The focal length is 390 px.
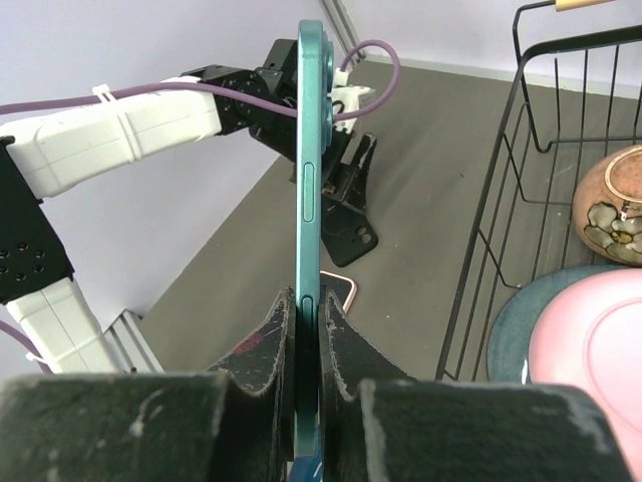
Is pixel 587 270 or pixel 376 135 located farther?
pixel 376 135

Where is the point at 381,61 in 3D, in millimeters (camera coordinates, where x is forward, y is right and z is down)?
(811, 126, -378)

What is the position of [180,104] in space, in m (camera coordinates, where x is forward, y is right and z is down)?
(0.377, -0.136, -0.134)

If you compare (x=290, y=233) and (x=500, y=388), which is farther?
(x=290, y=233)

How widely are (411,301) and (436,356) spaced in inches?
3.08

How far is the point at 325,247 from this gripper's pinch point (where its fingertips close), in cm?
46.2

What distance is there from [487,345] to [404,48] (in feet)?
1.996

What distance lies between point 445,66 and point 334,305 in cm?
71.4

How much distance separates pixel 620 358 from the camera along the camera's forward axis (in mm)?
321

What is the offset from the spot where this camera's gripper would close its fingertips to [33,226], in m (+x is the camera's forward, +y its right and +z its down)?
(0.170, -0.232, -0.035)

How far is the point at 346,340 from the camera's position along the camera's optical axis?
95mm

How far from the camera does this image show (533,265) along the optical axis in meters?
0.461

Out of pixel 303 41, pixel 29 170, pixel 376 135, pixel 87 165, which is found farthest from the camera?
pixel 376 135

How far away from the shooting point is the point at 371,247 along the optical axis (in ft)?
1.888

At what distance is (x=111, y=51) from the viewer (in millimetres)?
587

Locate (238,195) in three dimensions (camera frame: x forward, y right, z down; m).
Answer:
(0.833, -0.175, -0.104)

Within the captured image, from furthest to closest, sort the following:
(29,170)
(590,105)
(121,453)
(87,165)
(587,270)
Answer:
(590,105) → (587,270) → (87,165) → (29,170) → (121,453)

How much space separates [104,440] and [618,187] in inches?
18.19

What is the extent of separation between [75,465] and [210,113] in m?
0.407

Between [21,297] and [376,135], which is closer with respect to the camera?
[21,297]

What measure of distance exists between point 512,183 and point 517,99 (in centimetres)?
16.1

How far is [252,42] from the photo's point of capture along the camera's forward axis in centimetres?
72.0

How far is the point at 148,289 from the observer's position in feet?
2.608

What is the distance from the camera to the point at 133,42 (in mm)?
600

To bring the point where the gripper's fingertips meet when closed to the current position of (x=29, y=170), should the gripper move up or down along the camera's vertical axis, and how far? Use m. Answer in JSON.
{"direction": "up", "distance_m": 0.081}

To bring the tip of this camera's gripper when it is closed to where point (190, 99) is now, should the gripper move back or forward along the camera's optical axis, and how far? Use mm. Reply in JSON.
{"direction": "forward", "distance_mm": 232}

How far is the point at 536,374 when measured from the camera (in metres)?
0.352
